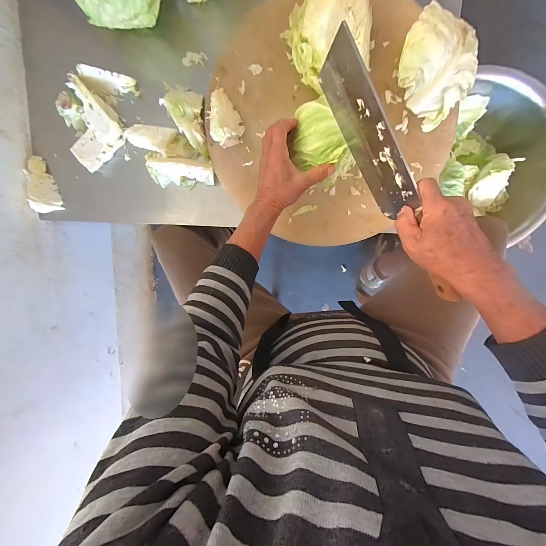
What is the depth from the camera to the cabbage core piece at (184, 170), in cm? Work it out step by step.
Edge pixels: (145, 166), (214, 176)
Physical size across the line of sight: about 13.1 cm
Size in the image = sqrt((214 - 145)^2 + (176 - 166)^2) = 70 px
Focal length: about 250 px
Depth = focal length * physical size / size in the image = 250 * 13.1 / 70 = 46.8 cm
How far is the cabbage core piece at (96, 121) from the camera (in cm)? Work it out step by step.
Edge pixels: (79, 76), (82, 166)
Physical size across the line of sight: about 16.9 cm
Size in the image = sqrt((82 - 79)^2 + (166 - 76)^2) = 90 px
Depth = focal length * physical size / size in the image = 250 * 16.9 / 90 = 46.9 cm
